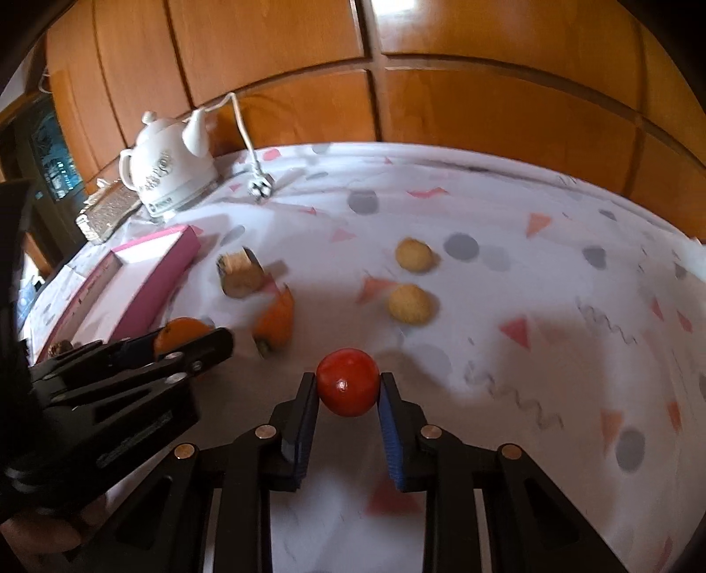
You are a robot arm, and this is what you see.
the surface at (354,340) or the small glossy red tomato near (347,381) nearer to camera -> small glossy red tomato near (347,381)
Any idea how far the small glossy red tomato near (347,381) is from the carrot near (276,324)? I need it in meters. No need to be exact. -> 0.07
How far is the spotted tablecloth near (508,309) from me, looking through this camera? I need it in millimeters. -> 165
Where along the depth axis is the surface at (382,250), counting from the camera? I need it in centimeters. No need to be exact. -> 22
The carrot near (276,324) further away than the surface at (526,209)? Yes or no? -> no
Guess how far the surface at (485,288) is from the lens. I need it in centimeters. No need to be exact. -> 18
